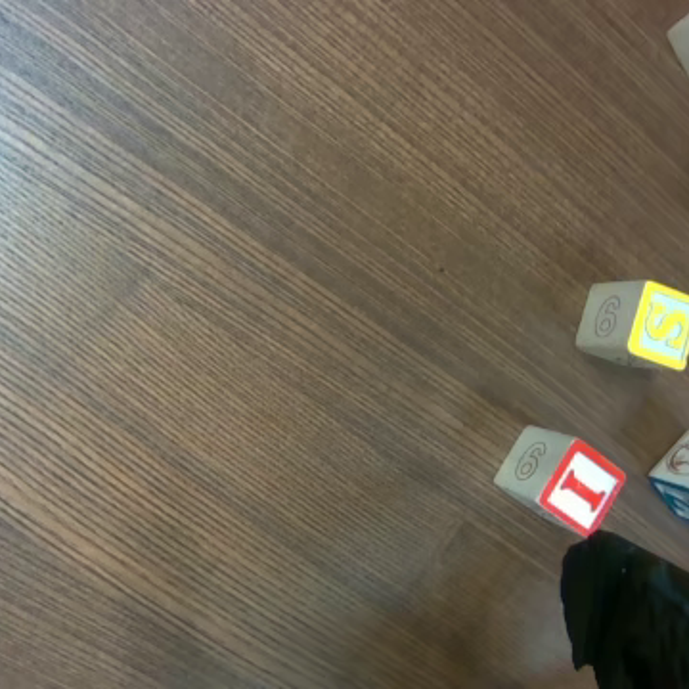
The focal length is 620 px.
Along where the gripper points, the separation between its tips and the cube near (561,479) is 0.118m.
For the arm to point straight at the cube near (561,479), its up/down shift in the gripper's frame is 0.077m down.
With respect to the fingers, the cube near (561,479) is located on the right.
